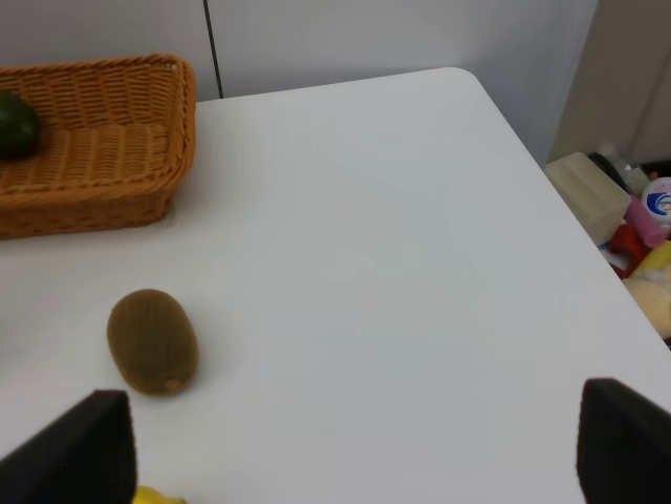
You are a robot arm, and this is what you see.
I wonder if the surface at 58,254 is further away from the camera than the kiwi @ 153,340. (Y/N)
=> Y
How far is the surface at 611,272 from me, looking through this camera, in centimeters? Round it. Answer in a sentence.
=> The distance between the lens and the surface at 611,272 is 50 cm.
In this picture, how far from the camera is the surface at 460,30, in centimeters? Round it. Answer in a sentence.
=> From the lens, the surface at 460,30 is about 65 cm away.
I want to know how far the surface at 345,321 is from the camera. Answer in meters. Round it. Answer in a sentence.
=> The surface at 345,321 is at a depth of 0.46 m.
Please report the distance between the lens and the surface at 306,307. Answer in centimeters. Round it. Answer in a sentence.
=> The surface at 306,307 has a depth from the camera of 47 cm.
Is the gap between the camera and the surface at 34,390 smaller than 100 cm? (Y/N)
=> Y
